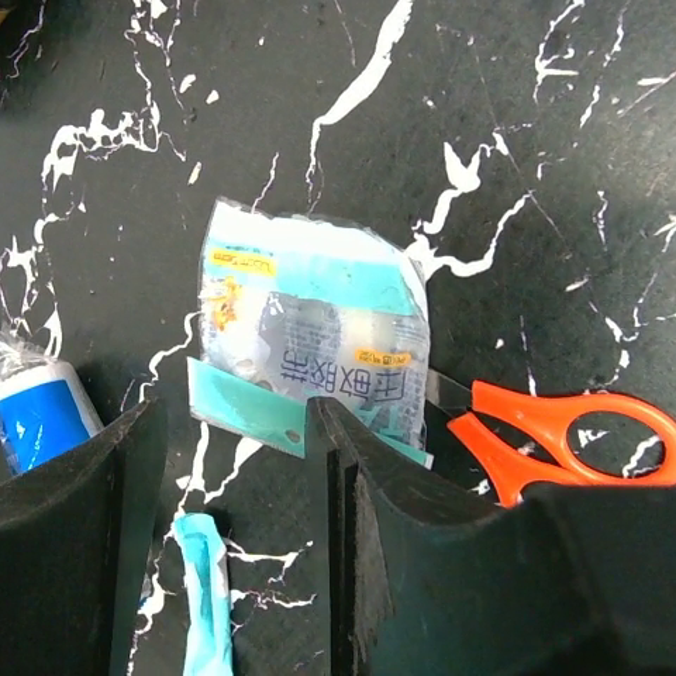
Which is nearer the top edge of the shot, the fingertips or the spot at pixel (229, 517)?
The fingertips are closer to the top edge than the spot at pixel (229, 517).
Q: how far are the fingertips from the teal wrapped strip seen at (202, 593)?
I'd put it at 0.090 m.
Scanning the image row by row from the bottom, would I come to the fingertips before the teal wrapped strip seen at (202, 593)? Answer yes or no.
No.
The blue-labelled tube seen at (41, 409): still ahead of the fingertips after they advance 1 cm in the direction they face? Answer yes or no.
Yes.
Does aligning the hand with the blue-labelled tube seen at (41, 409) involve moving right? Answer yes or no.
No.
